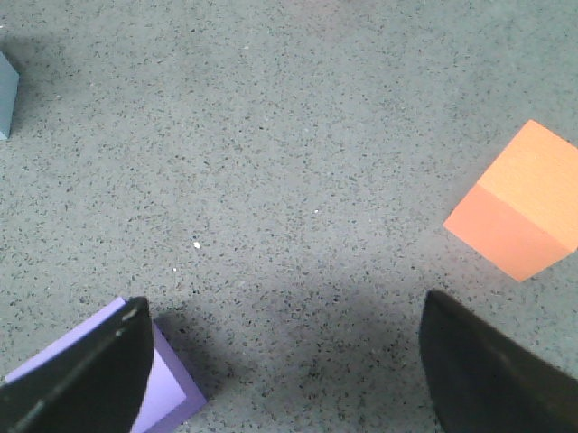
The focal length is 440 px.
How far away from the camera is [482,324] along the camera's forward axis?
0.088 metres

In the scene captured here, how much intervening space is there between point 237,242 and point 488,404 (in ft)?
0.749

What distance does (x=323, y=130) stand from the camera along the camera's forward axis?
1.101 feet

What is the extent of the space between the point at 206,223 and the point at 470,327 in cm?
23.4

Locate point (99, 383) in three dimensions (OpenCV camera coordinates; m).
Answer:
(-0.034, 0.033, 0.083)

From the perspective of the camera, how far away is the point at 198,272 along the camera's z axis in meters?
0.288

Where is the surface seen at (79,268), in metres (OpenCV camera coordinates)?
(-0.133, 0.040, 0.288)

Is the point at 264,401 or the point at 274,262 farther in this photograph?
the point at 274,262

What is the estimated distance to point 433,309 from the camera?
0.331ft

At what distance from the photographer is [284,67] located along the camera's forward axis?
1.184 feet

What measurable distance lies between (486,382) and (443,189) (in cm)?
25.1

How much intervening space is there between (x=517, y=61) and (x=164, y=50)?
28.8 cm

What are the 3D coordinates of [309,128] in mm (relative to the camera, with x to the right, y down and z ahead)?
(18, -59, 336)

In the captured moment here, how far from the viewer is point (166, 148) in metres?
0.327

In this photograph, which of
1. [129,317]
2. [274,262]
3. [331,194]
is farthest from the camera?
[331,194]

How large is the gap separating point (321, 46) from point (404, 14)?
82mm

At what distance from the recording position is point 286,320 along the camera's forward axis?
0.905ft

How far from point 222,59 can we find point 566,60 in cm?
28.2

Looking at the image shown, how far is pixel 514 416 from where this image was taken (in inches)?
2.86

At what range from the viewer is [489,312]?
0.280m

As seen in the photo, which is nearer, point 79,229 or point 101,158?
point 79,229

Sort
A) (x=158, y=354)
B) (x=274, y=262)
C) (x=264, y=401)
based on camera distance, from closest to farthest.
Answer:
(x=158, y=354) < (x=264, y=401) < (x=274, y=262)

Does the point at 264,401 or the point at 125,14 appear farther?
the point at 125,14
